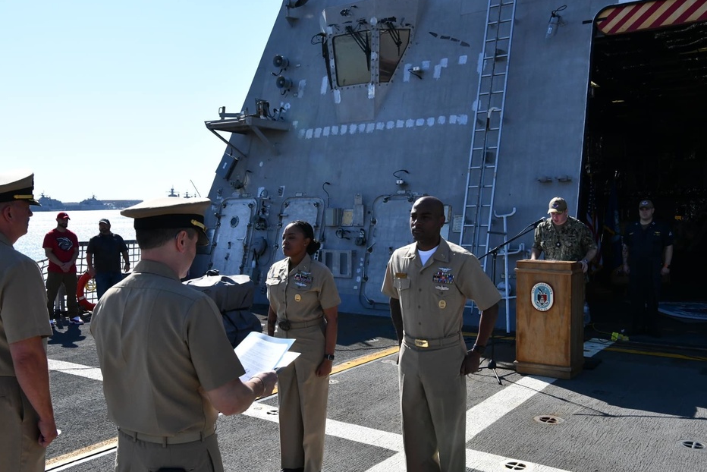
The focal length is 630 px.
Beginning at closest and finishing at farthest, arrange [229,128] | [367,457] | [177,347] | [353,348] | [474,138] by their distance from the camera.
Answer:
[177,347] < [367,457] < [353,348] < [474,138] < [229,128]

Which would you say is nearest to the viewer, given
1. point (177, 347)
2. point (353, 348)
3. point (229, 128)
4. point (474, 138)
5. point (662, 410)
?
point (177, 347)

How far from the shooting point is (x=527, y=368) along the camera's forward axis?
6.74 m

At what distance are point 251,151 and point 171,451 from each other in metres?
10.7

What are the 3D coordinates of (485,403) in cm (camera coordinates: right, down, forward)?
(122, 154, 577)

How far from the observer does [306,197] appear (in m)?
11.5

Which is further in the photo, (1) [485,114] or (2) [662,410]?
(1) [485,114]

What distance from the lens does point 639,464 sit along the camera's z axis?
4.33 metres

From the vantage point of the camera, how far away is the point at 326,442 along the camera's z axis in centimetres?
496

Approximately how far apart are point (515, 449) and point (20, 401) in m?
3.37

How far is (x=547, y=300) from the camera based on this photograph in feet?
22.0

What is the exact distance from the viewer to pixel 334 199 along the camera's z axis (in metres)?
11.1

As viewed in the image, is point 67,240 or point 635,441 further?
point 67,240

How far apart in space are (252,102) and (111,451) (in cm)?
901

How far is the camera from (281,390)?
4.32 metres

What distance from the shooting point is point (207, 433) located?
2.40 m

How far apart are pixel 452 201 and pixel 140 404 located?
7991 millimetres

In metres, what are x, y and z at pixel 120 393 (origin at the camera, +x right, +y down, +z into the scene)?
(-0.88, 0.60, 2.38)

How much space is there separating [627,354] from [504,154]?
344 centimetres

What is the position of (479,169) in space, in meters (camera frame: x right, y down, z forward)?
(1.93, -1.01, 9.54)

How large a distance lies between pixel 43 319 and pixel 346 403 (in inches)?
140

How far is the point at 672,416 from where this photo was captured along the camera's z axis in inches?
209

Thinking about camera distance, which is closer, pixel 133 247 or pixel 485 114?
pixel 485 114
